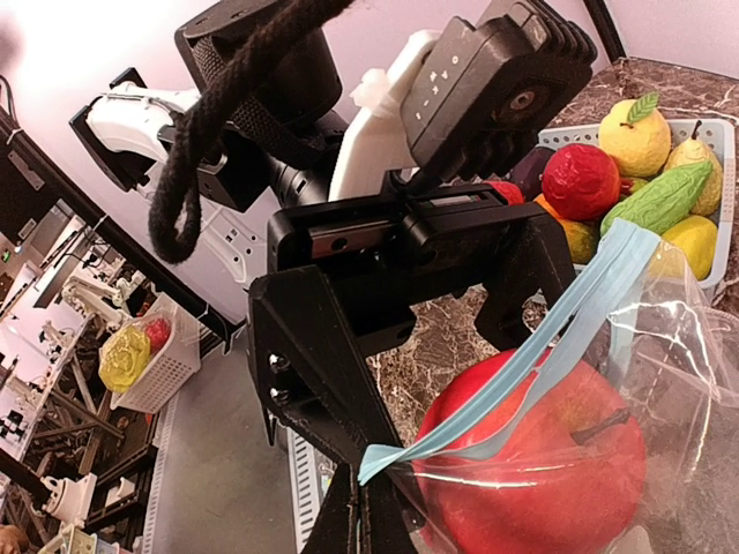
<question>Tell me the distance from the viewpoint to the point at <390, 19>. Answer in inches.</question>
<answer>Around 22.0 inches.</answer>
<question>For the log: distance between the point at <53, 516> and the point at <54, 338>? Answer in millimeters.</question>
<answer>Around 3287 millimeters.</answer>
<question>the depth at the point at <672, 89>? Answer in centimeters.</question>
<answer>Around 43.0 centimeters.</answer>
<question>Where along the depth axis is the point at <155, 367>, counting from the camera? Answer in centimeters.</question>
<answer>Around 72.7 centimeters.</answer>
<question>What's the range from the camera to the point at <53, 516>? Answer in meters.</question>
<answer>Around 0.590 meters.</answer>
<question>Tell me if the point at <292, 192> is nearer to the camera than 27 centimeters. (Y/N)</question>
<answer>Y.</answer>
